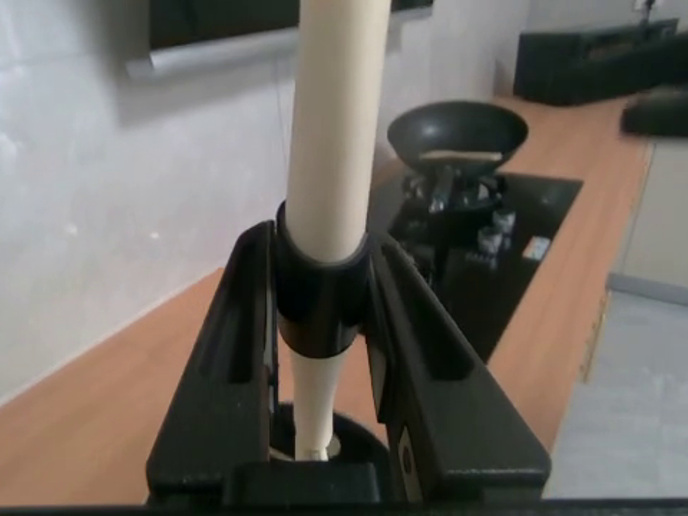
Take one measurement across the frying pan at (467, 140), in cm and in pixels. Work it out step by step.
Physical size ≈ 29.0 cm
Edges: (387, 134), (520, 144)
Size in pixels = √((520 − 387)² + (144 − 134)²) = 133 px
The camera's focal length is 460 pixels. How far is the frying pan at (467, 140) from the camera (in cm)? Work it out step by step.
Depth = focal length × physical size ÷ size in pixels = 460 × 29.0 ÷ 133 = 100.3 cm
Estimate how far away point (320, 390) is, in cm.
13.0
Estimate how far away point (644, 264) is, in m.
1.64
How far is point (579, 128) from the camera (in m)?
1.40
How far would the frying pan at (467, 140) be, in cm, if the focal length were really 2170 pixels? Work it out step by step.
Depth = focal length × physical size ÷ size in pixels = 2170 × 29.0 ÷ 133 = 473.2 cm
